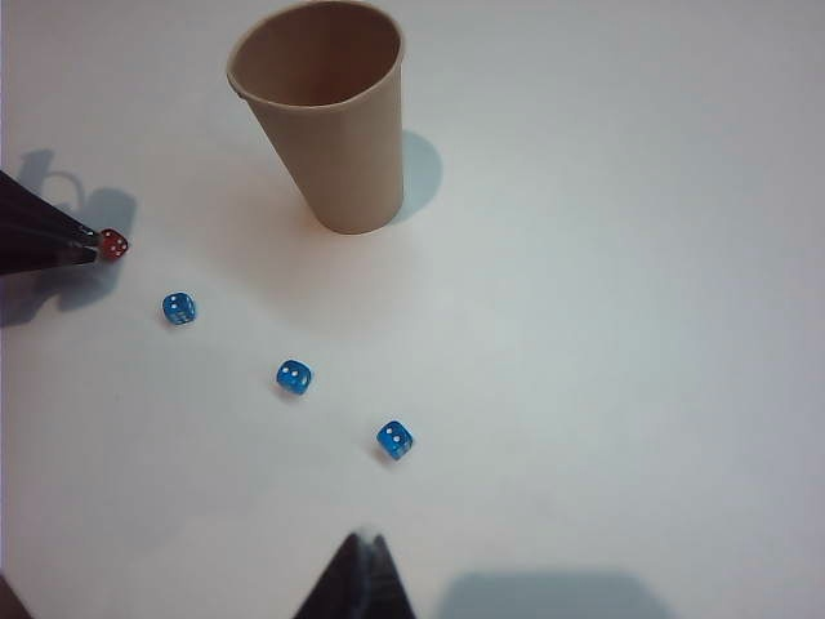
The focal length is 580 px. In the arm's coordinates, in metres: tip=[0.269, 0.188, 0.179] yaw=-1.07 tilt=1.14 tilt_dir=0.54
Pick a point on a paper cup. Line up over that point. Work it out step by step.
Paper cup: pixel (328, 129)
Where the gripper would land: below the image
Gap right in the image ≈ -0.038 m
Gap up in the image ≈ 0.172 m
Image right, in the arm's axes = (cos(yaw), sin(yaw)) = (cos(-1.07), sin(-1.07)) = (0.480, -0.877)
Image up, in the arm's axes = (-sin(yaw), cos(yaw)) = (0.877, 0.480)
Move = gap right · image right + gap up · image up = -0.038 · (0.480, -0.877) + 0.172 · (0.877, 0.480) = (0.133, 0.116) m
Target = tip + move = (0.269, 0.188) + (0.133, 0.116) = (0.402, 0.304) m
Distance to move = √(0.133² + 0.116²) = 0.176 m
Lined up to begin with (within 0.02 m)? 0.176 ≥ 0.02, so no
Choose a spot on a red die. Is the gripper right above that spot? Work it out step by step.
Red die: pixel (116, 243)
Where the gripper would land: below the image
Gap right in the image ≈ -0.170 m
Gap up in the image ≈ 0.177 m
Image right, in the arm's axes = (cos(yaw), sin(yaw)) = (cos(-1.07), sin(-1.07)) = (0.480, -0.877)
Image up, in the arm's axes = (-sin(yaw), cos(yaw)) = (0.877, 0.480)
Move = gap right · image right + gap up · image up = -0.170 · (0.480, -0.877) + 0.177 · (0.877, 0.480) = (0.074, 0.234) m
Target = tip + move = (0.269, 0.188) + (0.074, 0.234) = (0.343, 0.422) m
Distance to move = √(0.074² + 0.234²) = 0.245 m
Lined up (within 0.02 m)? 0.245 ≥ 0.02, so no
